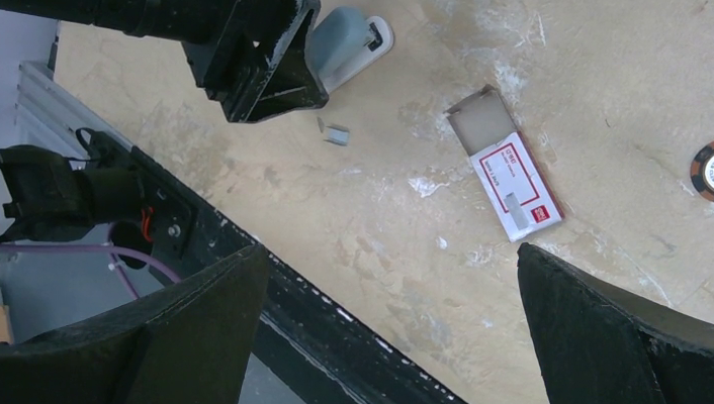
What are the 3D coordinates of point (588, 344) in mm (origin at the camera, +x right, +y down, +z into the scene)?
(50, 31, 91)

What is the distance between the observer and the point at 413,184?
352mm

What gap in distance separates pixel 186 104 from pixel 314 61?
0.714 feet

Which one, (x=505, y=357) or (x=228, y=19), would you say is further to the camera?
(x=505, y=357)

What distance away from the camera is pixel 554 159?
0.291 metres

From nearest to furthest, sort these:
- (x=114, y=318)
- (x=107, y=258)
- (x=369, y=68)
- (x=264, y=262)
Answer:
1. (x=114, y=318)
2. (x=264, y=262)
3. (x=369, y=68)
4. (x=107, y=258)

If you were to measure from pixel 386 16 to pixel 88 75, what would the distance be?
0.432 meters

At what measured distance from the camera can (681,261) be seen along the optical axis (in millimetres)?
258

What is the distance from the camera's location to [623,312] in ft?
0.281

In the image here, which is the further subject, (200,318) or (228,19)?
(228,19)

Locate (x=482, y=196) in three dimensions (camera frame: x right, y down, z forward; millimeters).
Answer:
(94, -4, 322)

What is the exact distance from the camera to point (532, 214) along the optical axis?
29.2cm

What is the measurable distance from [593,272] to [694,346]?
24.8 cm

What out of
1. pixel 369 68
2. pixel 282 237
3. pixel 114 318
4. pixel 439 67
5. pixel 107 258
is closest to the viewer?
pixel 114 318

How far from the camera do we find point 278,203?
434mm

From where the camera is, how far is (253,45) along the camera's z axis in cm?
26.4

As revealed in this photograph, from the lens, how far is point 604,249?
28.1 cm

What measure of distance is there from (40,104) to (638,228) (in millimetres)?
739

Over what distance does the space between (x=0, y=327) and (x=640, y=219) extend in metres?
0.865

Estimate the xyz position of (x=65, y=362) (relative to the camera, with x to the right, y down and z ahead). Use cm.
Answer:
(-3.9, 2.1, 6.2)

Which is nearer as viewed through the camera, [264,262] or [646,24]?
[264,262]

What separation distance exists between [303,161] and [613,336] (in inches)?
13.74

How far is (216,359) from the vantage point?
11.0cm
